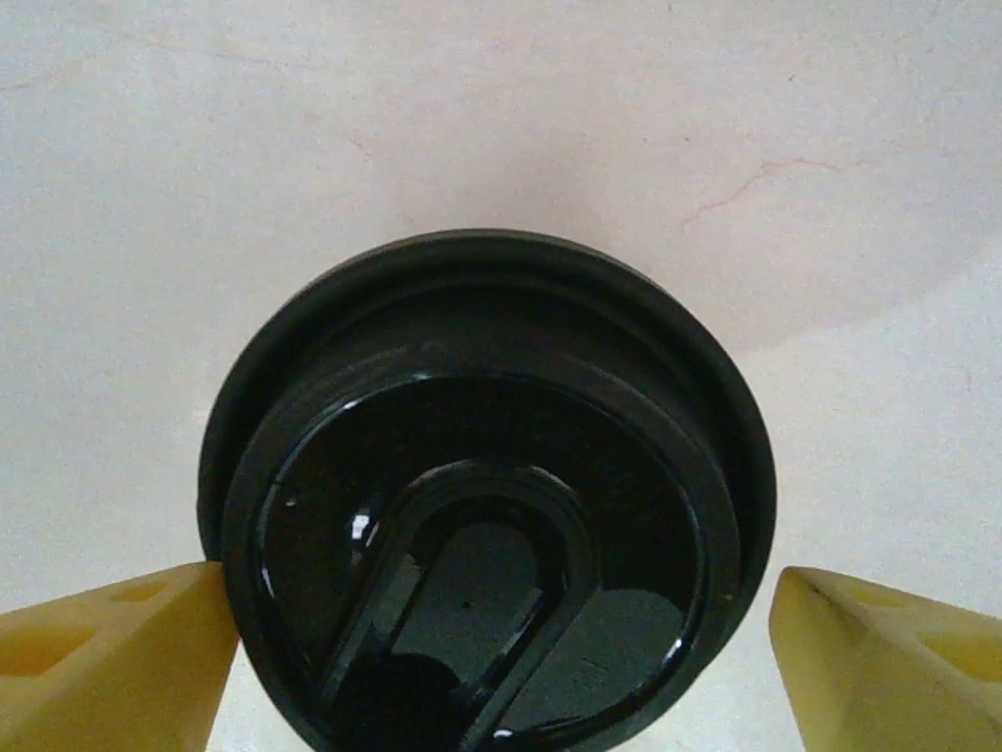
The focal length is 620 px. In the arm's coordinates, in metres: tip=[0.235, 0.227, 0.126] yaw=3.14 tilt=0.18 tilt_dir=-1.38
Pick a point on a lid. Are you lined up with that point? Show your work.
Lid: at (478, 503)
Going straight down, the gripper lands at: (506, 596)
Offset right in the image: about -0.003 m
Offset up in the image: about 0.021 m
Image right, in the arm's axes = (cos(yaw), sin(yaw)) = (cos(3.14), sin(3.14)) = (-1.000, 0.002)
Image up, in the arm's axes = (-sin(yaw), cos(yaw)) = (-0.002, -1.000)
Move = offset right * image right + offset up * image up = -0.003 * (-1.000, 0.002) + 0.021 * (-0.002, -1.000) = (0.003, -0.021) m
Goal = tip + move = (0.235, 0.227) + (0.003, -0.021) = (0.238, 0.206) m
Distance to move = sqrt(0.003^2 + (-0.021)^2) = 0.021 m
Lined up (within 0.02 m)? 0.021 >= 0.02, so no
